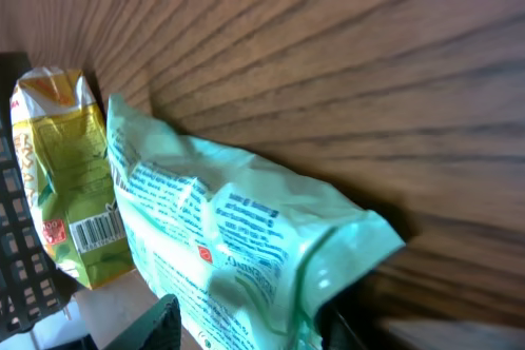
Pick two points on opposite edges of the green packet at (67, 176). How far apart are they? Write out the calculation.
True size ~ 13.3 cm
Opposite edges: (44, 67), (91, 288)
Size in the image = sqrt((91 - 44)**2 + (288 - 67)**2) = 226 px
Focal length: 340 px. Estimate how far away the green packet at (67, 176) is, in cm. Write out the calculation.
Distance = focal length * true size / size in the image = 340 * 13.3 / 226 = 20.0 cm
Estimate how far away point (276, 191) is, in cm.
9.0
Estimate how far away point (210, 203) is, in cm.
10.0
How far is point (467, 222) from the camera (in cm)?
6.3
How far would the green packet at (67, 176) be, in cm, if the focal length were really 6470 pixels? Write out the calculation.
Distance = focal length * true size / size in the image = 6470 * 13.3 / 226 = 380.8 cm
